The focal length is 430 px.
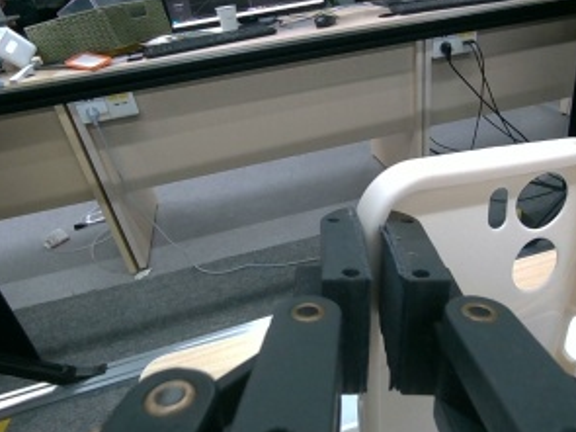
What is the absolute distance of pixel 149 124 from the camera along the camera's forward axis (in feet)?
4.76

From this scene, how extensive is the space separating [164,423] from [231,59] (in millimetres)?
950

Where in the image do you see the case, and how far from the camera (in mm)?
[475,216], 135 mm

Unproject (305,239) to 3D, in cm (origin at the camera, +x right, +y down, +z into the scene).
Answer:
(7.4, 9.3, 167.3)

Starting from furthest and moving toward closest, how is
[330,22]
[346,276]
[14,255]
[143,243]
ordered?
[14,255], [143,243], [330,22], [346,276]

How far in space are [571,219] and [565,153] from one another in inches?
1.71

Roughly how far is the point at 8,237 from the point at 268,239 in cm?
121.6

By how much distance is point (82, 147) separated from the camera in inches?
55.66

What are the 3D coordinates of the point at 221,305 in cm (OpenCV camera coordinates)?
(-21.3, 29.5, 141.8)

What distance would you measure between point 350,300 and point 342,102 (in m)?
1.51

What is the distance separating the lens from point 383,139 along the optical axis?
1.97 meters

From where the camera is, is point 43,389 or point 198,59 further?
point 43,389

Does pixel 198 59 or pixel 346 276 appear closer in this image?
pixel 346 276

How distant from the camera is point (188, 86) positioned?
141.9 cm

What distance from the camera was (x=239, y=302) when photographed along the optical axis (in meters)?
1.42

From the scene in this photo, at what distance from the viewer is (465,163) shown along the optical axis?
0.12 m

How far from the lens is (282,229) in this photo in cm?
175.7

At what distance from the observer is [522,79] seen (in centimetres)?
156.0
